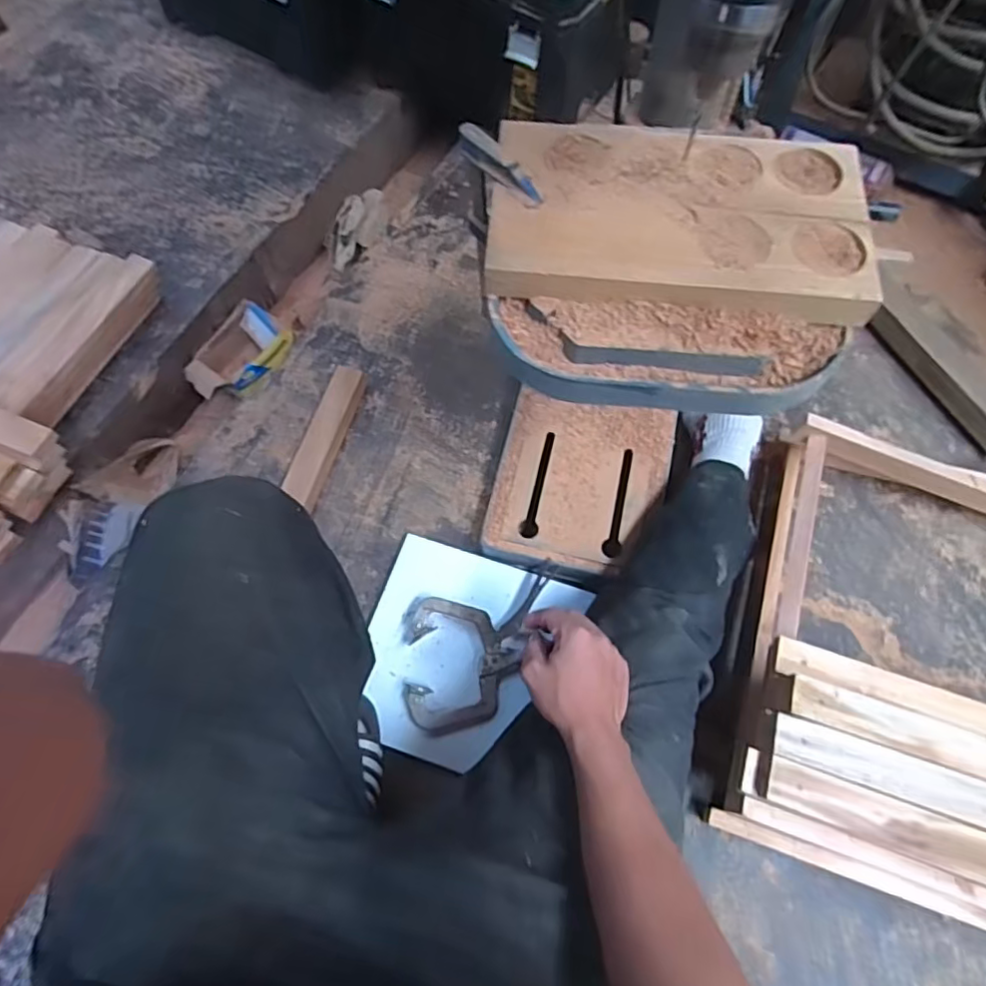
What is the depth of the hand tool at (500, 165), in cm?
42.1
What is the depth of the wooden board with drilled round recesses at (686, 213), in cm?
42.4
